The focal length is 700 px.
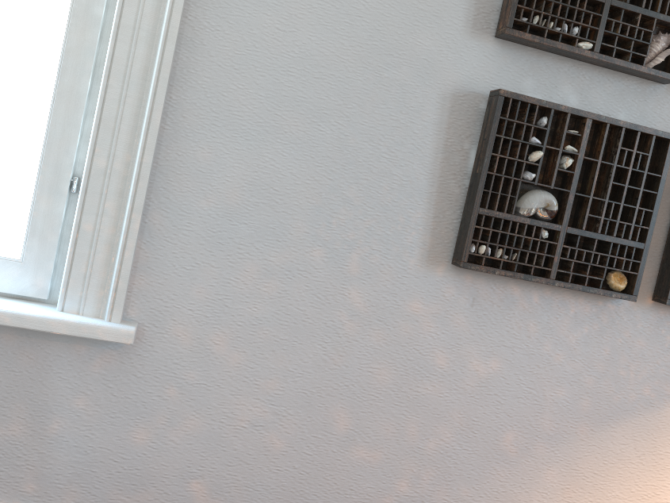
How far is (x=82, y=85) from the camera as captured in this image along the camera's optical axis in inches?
59.0

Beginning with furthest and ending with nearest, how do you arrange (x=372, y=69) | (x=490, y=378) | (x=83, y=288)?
(x=490, y=378), (x=372, y=69), (x=83, y=288)

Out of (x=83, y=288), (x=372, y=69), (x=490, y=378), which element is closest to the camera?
(x=83, y=288)

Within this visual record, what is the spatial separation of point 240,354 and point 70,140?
1.93ft

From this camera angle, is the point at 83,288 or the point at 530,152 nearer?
the point at 83,288

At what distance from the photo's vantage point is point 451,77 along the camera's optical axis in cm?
162

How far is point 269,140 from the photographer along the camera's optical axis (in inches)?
61.0

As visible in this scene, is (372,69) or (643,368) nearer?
(372,69)

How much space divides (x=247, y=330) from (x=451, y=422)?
54cm

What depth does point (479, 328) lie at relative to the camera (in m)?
1.68

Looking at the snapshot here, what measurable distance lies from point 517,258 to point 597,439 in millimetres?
535

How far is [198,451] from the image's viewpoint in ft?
5.17

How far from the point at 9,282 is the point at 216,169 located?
1.63ft

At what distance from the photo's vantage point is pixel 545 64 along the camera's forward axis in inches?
65.5

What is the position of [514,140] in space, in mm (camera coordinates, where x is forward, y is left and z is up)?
(1593, -409, 253)

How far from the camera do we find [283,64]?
1542 millimetres

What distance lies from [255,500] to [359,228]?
0.66m

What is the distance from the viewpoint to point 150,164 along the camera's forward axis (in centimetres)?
146

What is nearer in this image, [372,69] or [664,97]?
[372,69]

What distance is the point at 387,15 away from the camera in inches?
62.2

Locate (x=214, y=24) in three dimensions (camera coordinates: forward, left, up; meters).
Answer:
(1.51, 0.26, 0.49)

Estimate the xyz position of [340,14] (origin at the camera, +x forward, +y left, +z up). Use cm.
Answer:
(156, -1, 53)

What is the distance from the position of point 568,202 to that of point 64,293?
3.73ft
